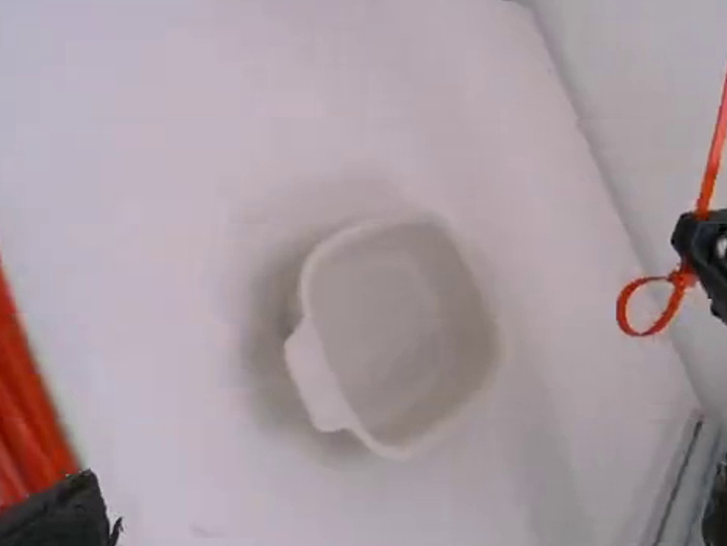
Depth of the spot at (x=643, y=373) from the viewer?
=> 31.1 in from the camera.
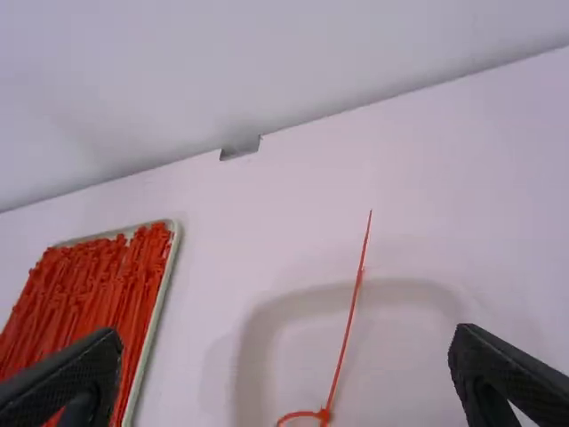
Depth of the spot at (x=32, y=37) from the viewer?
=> 17.1 in from the camera.
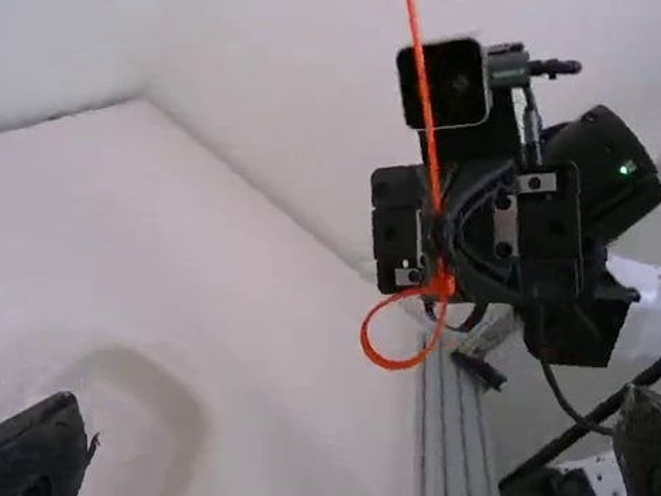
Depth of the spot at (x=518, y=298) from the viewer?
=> 9.9 in from the camera.
